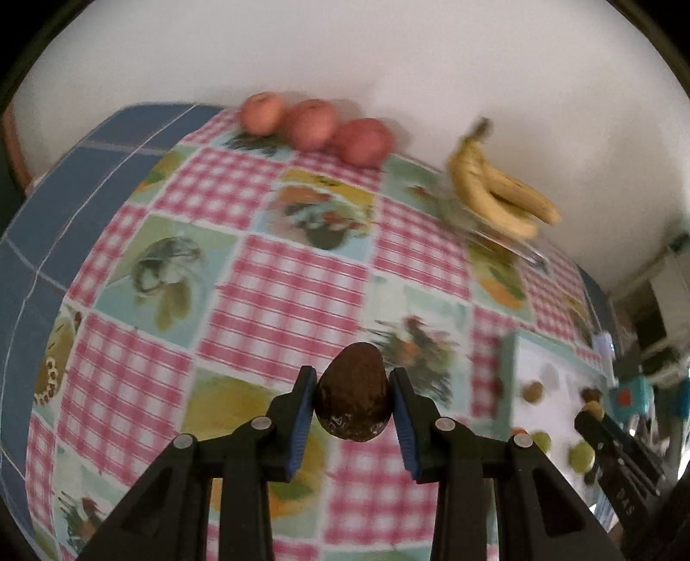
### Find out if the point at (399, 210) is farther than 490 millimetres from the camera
Nope.

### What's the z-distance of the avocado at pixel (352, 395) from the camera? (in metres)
0.100 metres.

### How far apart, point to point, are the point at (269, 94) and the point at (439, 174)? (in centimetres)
29.8 centimetres.

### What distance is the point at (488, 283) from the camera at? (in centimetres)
29.7 centimetres.

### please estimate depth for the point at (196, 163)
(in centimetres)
25.0 centimetres.

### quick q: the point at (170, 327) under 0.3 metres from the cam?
Yep.

